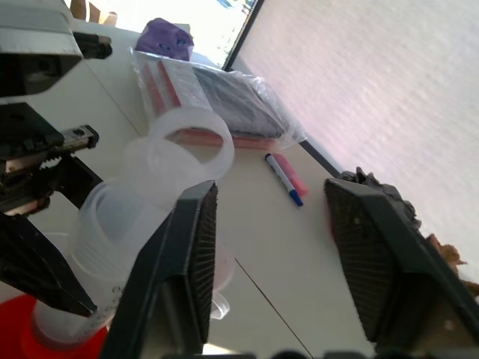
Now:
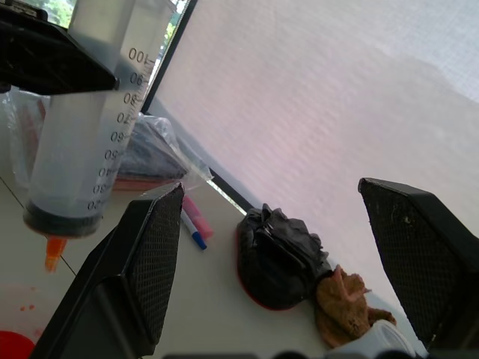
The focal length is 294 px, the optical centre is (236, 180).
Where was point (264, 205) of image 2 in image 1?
[358, 168]
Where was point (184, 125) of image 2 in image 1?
[265, 84]
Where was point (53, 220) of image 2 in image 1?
moved
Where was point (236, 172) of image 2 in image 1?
[317, 133]
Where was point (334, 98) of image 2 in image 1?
[440, 57]
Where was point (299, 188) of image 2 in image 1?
[385, 153]
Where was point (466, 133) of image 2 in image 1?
out of view
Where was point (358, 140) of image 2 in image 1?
[463, 106]
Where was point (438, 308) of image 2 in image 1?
on the gripper
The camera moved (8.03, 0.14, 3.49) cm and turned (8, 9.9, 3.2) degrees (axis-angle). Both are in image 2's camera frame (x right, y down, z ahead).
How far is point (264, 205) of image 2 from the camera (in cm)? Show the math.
Match in image 1: (358, 168)
Lens distortion: small
With the camera's turn undone = (358, 168) rotated by (-8, -9.9, -3.2) degrees = (302, 204)
Parallax in x = 302 − 264 = 38 px
Pixels from centre = 302 − 236 = 66 px
Depth = (focal length × move right − pixels from centre × move ahead) ÷ parallax = (294 × 8.03 − 66 × 3.49) ÷ 38 = (2360.82 − 230.34) ÷ 38 = 2130.48 ÷ 38 = 56.1 cm
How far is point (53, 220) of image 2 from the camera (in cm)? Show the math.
Match in image 1: it moved, so can't triangulate
Depth ≈ 17.1 cm
